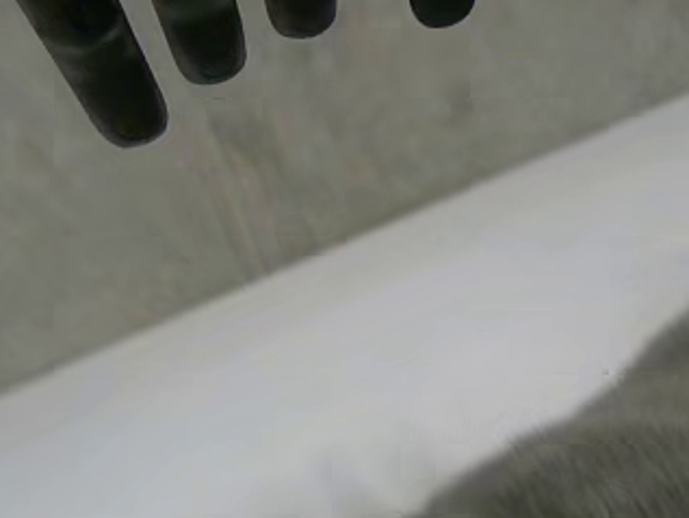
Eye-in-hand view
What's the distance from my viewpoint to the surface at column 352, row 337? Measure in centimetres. 56.8 cm.
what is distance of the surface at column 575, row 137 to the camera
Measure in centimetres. Maybe 77.6 cm.
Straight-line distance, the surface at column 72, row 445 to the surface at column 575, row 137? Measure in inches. Looks like 19.6 in.
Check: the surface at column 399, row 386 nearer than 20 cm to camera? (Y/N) N.
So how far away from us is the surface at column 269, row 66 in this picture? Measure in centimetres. About 68.8 cm from the camera.
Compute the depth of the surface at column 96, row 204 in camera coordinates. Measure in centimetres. Looks like 66.4 cm.
